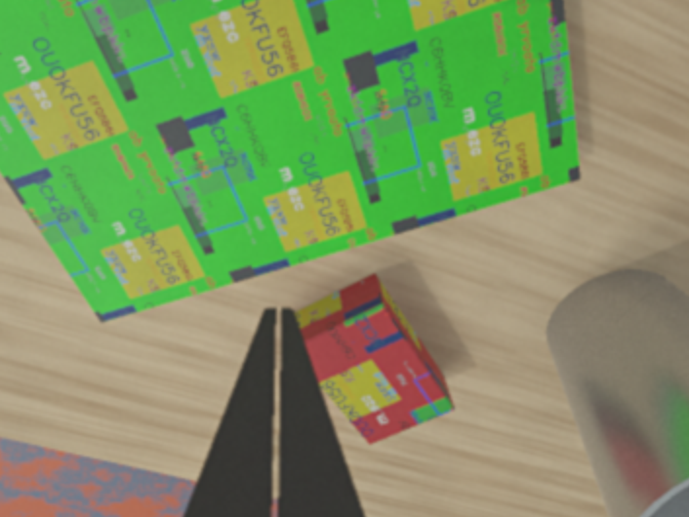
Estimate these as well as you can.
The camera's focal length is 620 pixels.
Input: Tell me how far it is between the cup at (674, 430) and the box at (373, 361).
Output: Approximately 110 millimeters.
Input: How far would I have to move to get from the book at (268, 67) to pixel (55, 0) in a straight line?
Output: Approximately 69 millimeters.
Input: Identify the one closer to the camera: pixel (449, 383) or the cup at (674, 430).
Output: The cup at (674, 430).
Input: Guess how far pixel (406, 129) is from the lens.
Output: Approximately 220 millimeters.
